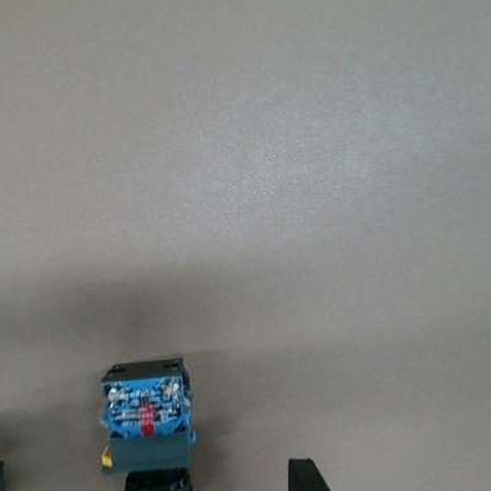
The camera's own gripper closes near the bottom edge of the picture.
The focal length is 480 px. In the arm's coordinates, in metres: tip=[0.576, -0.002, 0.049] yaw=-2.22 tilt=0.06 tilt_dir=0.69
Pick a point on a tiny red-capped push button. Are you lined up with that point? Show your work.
Tiny red-capped push button: pixel (150, 460)
Spot straight below the gripper: (155, 431)
Error right in the picture ≈ -0.002 m
Error up in the picture ≈ -0.012 m
Picture right, in the arm's axes = (cos(yaw), sin(yaw)) = (cos(-2.22), sin(-2.22)) = (-0.605, -0.797)
Picture up, in the arm's axes = (-sin(yaw), cos(yaw)) = (0.797, -0.605)
Move = error right × picture right + error up × picture up = -0.002 × (-0.605, -0.797) + (-0.012) × (0.797, -0.605) = (-0.008, 0.009) m
Target = tip + move = (0.576, -0.002) + (-0.008, 0.009) = (0.568, 0.007) m
Length of the move = √((-0.008)² + 0.009²) = 0.012 m
Lined up (within 0.02 m)? 0.012 < 0.02, so yes
